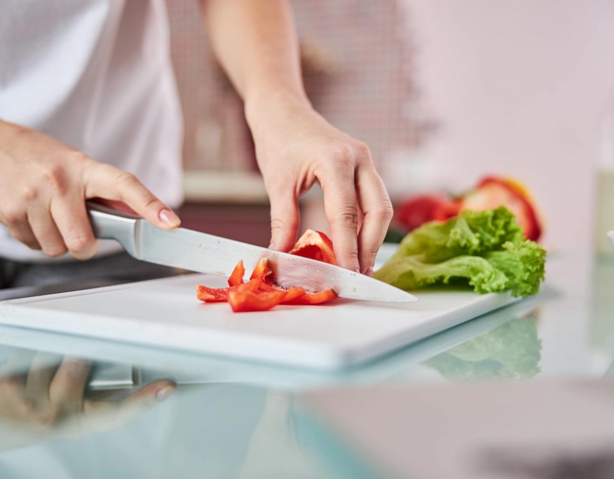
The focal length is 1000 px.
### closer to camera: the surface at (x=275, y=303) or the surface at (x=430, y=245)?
the surface at (x=275, y=303)

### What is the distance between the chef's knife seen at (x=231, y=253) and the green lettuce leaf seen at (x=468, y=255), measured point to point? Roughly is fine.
7 inches

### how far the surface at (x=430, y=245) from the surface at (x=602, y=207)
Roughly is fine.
11 inches

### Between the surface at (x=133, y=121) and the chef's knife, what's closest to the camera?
the chef's knife

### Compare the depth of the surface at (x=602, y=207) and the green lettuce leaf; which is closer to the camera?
the green lettuce leaf

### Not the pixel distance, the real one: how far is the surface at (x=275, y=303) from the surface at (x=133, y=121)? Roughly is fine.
15 inches

